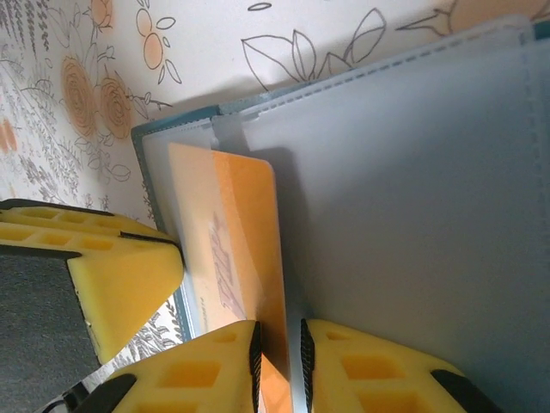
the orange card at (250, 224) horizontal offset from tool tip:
0.9 cm to the left
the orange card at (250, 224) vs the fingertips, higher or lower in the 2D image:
higher
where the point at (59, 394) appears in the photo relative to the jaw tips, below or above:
below
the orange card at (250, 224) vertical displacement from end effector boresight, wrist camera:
2.8 cm up
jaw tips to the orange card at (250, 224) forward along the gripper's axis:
1.3 cm
